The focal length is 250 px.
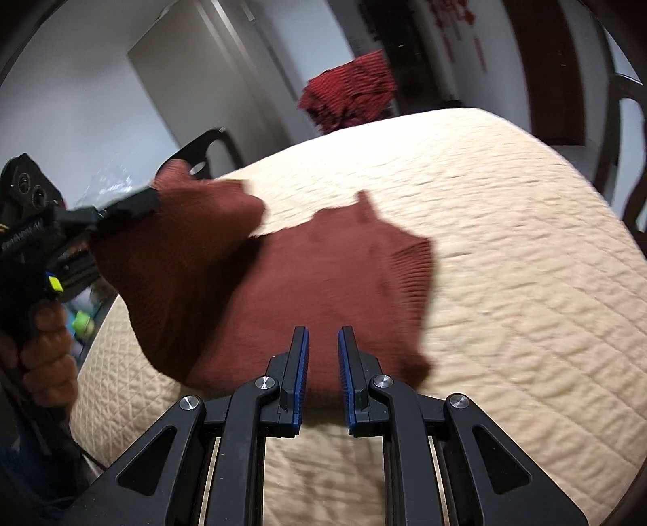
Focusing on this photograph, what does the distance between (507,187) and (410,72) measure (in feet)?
11.266

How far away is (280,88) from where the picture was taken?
1.075m

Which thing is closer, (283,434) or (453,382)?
(283,434)

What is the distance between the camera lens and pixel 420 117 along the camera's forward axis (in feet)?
1.533

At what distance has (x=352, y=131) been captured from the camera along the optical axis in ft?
1.779

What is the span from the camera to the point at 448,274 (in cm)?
17.3

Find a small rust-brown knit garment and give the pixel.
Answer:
(324, 279)

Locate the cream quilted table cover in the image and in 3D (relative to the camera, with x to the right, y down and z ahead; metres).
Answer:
[506,243], at (0.157, -0.023, 0.166)

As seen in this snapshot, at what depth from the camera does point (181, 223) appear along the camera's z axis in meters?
0.178

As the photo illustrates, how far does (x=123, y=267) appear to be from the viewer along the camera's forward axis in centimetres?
13.6

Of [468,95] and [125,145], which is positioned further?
[468,95]

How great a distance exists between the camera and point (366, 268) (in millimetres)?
191

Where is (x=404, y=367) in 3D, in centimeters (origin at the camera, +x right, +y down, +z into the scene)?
(4.7, 5.5, 12.8)

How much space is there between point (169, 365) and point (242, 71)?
4.044 feet

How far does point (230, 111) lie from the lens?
997 millimetres

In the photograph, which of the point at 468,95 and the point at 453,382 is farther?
the point at 468,95

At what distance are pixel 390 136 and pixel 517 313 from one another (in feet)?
1.413

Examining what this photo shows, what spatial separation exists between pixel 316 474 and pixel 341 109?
47.55 inches

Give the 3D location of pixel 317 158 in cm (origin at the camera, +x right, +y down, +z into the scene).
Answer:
(-0.6, -23.3, 47.9)
